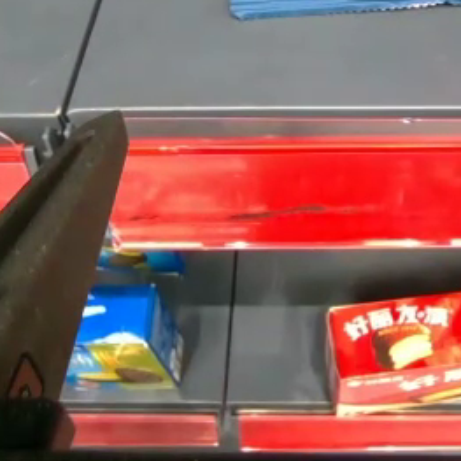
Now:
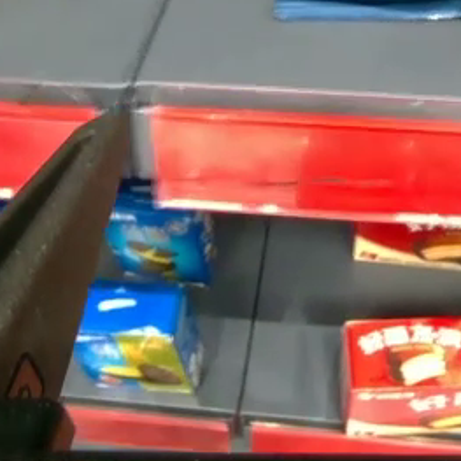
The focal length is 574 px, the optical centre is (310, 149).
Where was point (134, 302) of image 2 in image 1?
[103, 308]
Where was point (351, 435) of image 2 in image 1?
[341, 416]
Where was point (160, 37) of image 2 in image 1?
[96, 49]
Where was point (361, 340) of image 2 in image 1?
[346, 326]
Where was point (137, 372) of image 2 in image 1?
[115, 375]
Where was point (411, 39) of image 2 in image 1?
[390, 34]
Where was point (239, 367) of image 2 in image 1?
[221, 356]
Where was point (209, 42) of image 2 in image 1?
[155, 52]
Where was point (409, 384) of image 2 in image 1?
[398, 368]
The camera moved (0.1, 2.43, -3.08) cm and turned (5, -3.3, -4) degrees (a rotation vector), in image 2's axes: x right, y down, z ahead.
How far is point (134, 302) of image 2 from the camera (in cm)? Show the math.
Match in image 1: (103, 308)
Lens distortion: small
With the camera's turn undone = (103, 308) rotated by (-5, 3.3, 4) degrees = (122, 346)
Disparity in y = 346 − 302 = 44 px
Pixels from centre = 346 − 149 = 197 px
Depth = (focal length × move down − pixels from centre × move ahead) ÷ disparity = (574 × 2.43 − 197 × (-3.08)) ÷ 44 = (1394.82 − (-606.76)) ÷ 44 = 2001.58 ÷ 44 = 45.5 cm
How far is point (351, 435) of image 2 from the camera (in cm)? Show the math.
Match in image 1: (341, 416)
Lens distortion: small
With the camera's turn undone = (341, 416) rotated by (-5, 3.3, 4) degrees = (355, 484)
Disparity in y = 484 − 435 = 49 px
Pixels from centre = 484 − 149 = 335 px
Depth = (focal length × move down − pixels from centre × move ahead) ÷ disparity = (574 × 2.43 − 335 × (-3.08)) ÷ 49 = (1394.82 − (-1031.8)) ÷ 49 = 2426.62 ÷ 49 = 49.5 cm
